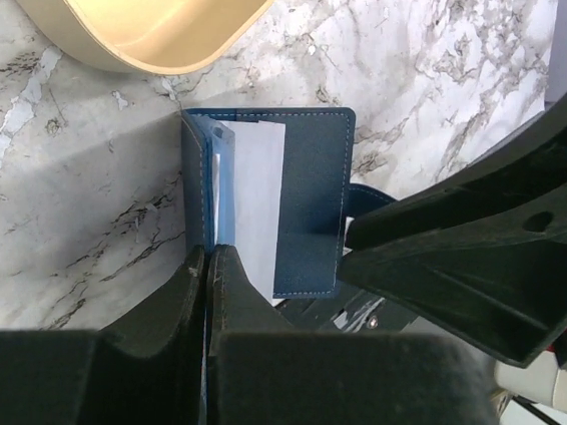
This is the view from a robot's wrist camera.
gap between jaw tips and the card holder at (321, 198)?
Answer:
0.085 m
